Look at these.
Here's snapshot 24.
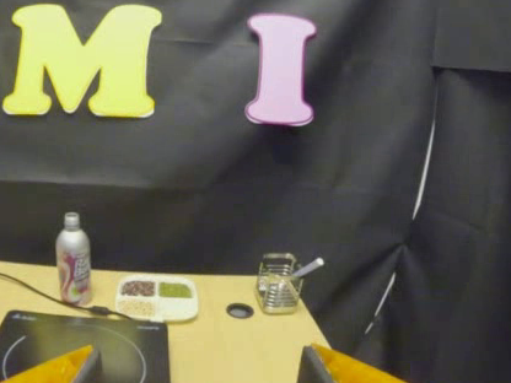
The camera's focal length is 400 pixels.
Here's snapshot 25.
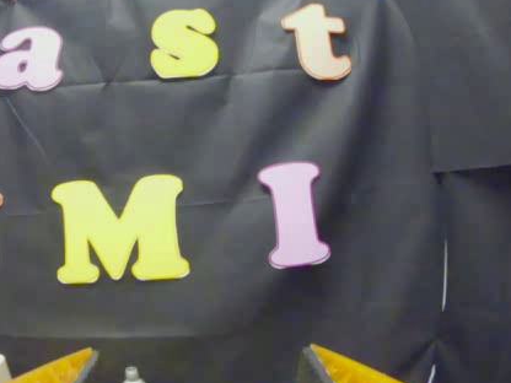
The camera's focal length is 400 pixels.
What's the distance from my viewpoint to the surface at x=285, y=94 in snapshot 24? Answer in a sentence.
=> Looking through the camera, the surface at x=285, y=94 in snapshot 24 is about 0.965 m away.
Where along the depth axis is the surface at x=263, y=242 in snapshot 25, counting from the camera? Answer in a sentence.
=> The distance between the camera and the surface at x=263, y=242 in snapshot 25 comes out to 1.087 m.
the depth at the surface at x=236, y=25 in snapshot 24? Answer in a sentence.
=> The surface at x=236, y=25 in snapshot 24 sits 0.917 m from the camera.
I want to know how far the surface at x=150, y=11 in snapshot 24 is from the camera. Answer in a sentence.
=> The distance from the camera to the surface at x=150, y=11 in snapshot 24 is 0.862 m.
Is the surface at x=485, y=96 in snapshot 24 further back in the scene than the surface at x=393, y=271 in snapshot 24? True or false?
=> False
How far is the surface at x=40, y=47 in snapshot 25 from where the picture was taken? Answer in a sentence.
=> Relative to the camera, the surface at x=40, y=47 in snapshot 25 sits at a depth of 0.961 m.
